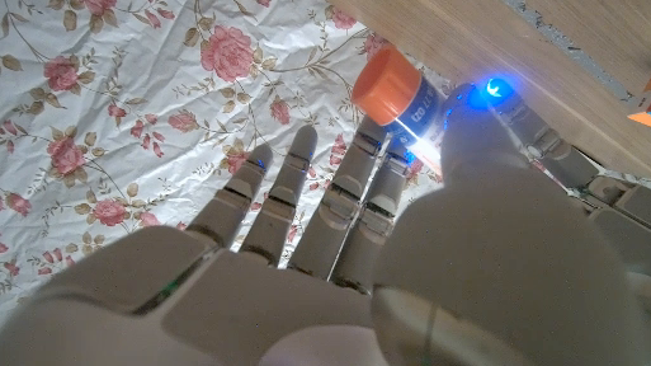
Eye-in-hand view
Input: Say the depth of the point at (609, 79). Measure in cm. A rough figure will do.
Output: 35 cm.
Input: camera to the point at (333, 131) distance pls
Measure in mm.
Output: 538 mm.
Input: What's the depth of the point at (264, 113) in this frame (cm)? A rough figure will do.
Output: 52 cm.
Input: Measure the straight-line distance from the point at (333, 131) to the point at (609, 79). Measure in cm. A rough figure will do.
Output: 38 cm.
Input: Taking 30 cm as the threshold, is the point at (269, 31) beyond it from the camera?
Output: Yes.
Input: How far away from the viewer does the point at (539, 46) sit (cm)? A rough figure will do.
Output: 35 cm.
